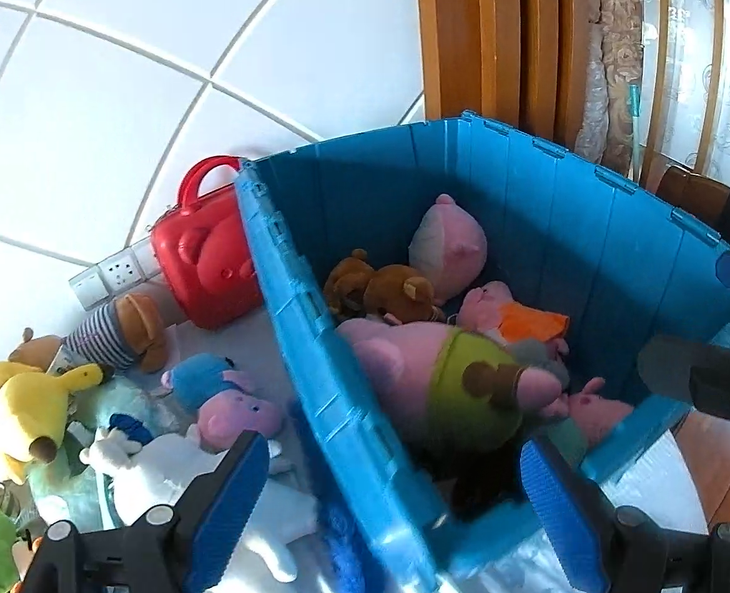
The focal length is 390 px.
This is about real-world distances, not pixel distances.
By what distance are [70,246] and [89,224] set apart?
63 millimetres

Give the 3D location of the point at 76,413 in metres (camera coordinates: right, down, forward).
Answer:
(-0.472, 0.172, 0.469)

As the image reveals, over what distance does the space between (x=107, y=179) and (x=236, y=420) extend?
0.529 m

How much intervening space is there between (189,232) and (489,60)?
69.6 centimetres

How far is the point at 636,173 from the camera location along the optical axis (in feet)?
3.363

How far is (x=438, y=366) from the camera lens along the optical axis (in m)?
0.300

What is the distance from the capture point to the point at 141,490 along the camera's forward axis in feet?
1.107

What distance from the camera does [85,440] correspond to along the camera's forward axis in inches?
18.17

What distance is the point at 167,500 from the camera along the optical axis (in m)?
0.334

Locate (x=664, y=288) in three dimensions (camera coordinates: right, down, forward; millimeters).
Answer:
(338, -18, 340)

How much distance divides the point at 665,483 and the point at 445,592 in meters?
0.335

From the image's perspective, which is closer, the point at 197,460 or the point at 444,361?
the point at 444,361

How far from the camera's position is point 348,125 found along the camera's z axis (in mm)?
787

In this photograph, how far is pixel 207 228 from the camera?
60.2cm

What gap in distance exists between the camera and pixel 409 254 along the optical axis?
0.686 m

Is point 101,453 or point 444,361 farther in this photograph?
point 101,453

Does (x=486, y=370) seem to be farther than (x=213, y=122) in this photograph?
No
